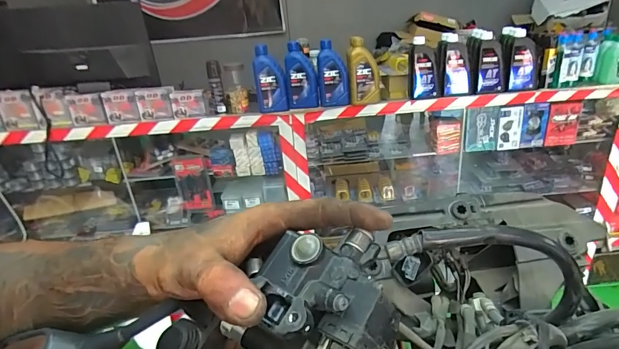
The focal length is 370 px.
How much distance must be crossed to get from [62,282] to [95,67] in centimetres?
149.6

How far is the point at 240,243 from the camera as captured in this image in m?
0.238

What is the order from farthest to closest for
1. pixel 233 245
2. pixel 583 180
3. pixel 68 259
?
pixel 583 180 > pixel 68 259 > pixel 233 245

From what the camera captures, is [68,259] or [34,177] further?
[34,177]

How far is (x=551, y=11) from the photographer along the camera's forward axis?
7.534 feet

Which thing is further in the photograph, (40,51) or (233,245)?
(40,51)

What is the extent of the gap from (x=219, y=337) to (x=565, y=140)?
1.672m

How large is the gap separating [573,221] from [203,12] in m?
2.659

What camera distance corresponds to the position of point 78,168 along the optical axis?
60.57 inches

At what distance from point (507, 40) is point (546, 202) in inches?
45.35

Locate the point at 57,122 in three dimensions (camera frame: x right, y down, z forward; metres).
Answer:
(-0.926, -0.193, 1.443)

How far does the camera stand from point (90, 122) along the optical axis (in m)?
1.437

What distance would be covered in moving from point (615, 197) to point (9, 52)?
2599 mm

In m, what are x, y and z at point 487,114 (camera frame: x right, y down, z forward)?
(0.708, -0.237, 1.404)

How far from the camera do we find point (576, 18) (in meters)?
2.212

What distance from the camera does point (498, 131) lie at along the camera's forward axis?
1.425 metres

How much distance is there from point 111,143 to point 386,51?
1804 millimetres

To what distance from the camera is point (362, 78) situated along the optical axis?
53.43 inches

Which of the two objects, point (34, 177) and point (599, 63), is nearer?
point (599, 63)

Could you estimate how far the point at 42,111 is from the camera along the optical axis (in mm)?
1437

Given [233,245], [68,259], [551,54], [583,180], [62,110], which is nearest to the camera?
[233,245]

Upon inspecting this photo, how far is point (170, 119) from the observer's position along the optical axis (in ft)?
4.709

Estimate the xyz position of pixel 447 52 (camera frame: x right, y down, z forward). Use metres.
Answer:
(0.504, -0.443, 1.298)
